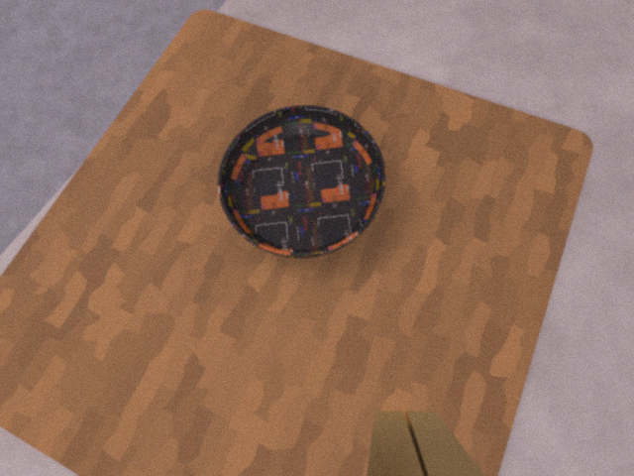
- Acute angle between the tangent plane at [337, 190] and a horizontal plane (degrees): 0
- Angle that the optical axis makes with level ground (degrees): 70
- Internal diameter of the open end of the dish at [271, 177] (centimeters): 13
